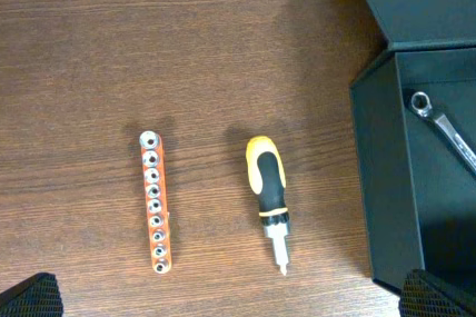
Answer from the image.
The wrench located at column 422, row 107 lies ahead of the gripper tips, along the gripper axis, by 0.255 meters.
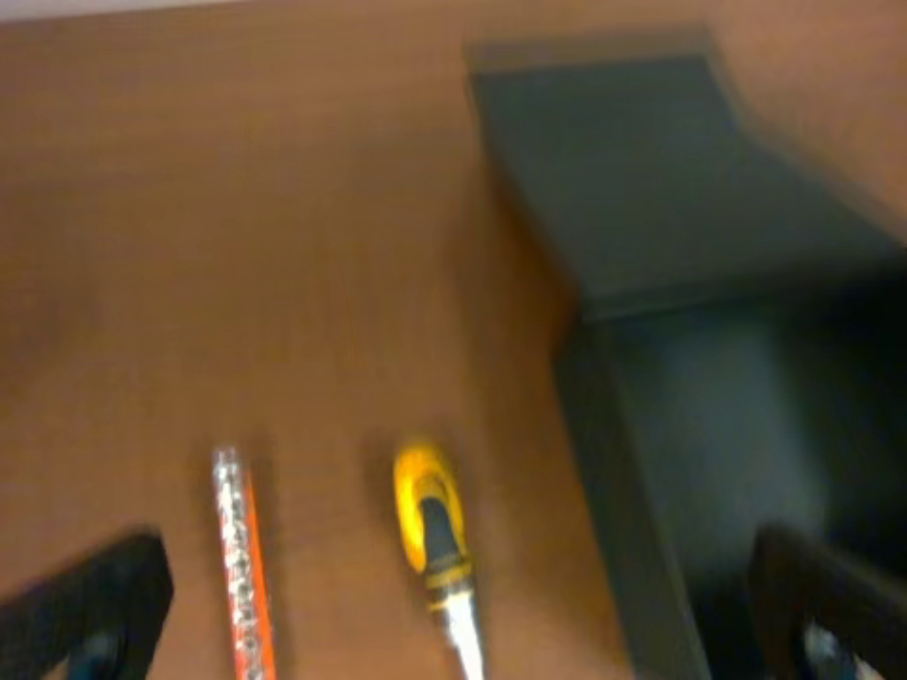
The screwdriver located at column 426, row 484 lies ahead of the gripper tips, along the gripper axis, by 0.175 meters.
